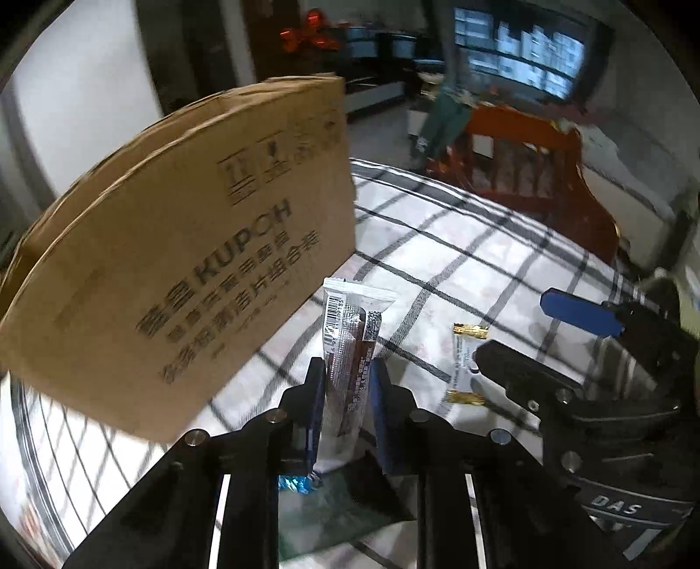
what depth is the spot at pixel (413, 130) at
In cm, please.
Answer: 166.5 cm
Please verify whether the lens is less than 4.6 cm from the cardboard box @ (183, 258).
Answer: no
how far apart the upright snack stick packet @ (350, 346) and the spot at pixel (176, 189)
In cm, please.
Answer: 10.1 cm
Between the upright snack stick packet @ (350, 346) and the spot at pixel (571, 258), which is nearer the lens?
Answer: the upright snack stick packet @ (350, 346)
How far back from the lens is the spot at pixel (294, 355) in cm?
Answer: 19.2 cm
